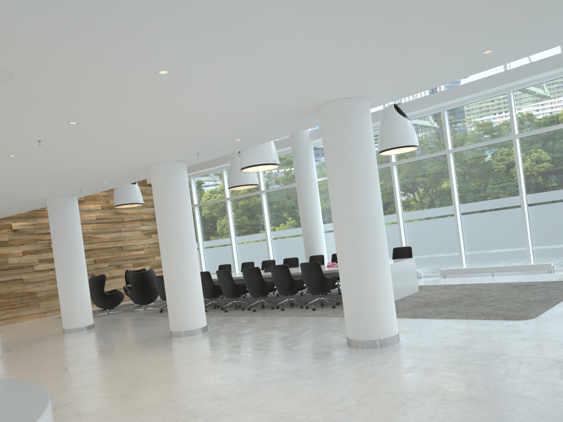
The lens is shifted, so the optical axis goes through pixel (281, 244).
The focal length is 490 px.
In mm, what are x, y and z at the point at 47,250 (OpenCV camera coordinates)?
(-7530, 195, 15657)

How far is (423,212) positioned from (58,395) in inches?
397

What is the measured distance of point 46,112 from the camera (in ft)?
16.8

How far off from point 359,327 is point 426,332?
106 centimetres

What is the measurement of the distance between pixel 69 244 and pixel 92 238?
20.3 ft

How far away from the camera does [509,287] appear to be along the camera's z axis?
932 cm

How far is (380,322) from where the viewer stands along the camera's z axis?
6010mm

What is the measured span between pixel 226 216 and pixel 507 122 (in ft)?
31.6

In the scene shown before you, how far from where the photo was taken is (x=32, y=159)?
7116mm

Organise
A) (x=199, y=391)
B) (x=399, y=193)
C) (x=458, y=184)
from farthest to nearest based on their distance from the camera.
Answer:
1. (x=399, y=193)
2. (x=458, y=184)
3. (x=199, y=391)

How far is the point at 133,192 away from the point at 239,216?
3955mm

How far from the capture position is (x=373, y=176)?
239 inches

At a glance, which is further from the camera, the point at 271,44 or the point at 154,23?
the point at 271,44

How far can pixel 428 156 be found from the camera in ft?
41.4

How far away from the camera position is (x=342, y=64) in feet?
15.7

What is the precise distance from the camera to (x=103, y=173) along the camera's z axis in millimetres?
8958

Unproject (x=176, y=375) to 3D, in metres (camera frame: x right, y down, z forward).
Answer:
(-1.28, 1.58, 5.93)

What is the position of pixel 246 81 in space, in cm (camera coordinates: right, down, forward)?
(-36, -165, 491)

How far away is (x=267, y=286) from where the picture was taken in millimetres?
10505

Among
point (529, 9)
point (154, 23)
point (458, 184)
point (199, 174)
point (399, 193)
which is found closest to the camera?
point (154, 23)

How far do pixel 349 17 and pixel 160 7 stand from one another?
4.73 ft

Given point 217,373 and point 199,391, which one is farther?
point 217,373

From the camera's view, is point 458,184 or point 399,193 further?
point 399,193
